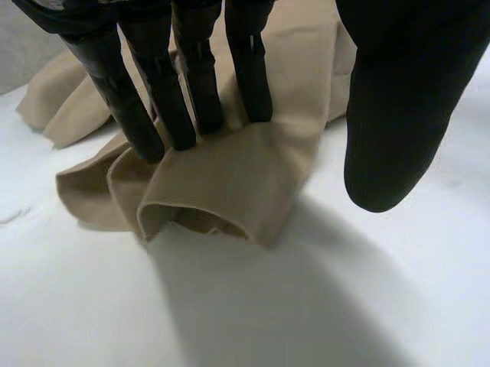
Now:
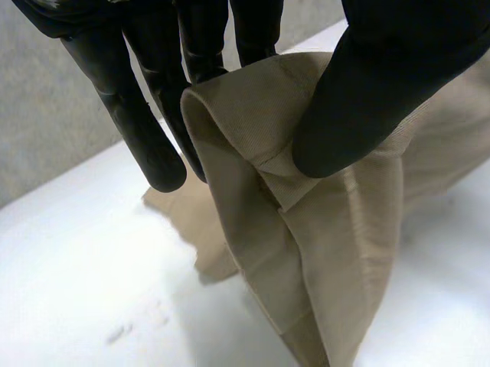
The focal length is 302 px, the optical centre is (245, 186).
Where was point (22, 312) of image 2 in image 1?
out of view
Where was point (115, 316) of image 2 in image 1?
[17, 202]
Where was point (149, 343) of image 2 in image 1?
[42, 223]
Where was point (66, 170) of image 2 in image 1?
[18, 86]
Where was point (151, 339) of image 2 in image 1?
[45, 219]
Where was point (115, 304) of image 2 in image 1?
[21, 191]
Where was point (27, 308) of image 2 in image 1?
out of view
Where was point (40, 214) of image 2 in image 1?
out of view
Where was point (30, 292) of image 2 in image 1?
out of view
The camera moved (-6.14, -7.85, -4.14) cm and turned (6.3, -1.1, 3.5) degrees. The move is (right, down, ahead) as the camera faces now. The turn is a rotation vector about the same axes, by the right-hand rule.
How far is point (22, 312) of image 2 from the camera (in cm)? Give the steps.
Match in image 1: out of view, so can't triangulate
Estimated depth ≈ 35.9 cm
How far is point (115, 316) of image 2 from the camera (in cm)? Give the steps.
Match in image 1: (17, 202)
Lens distortion: small
Without the rotation = (17, 202) rotated by (-6.3, 1.1, -3.5) degrees = (25, 249)
Parallax in x = 25 - 115 = -90 px
Pixels from centre = 25 - 245 = -220 px
Depth = (focal length * move right - pixels from centre * move ahead) / parallax = (302 * (-6.14) - (-220) * (-4.14)) / (-90) = (-1854.28 - 910.8) / (-90) = -2765.08 / (-90) = 30.7 cm
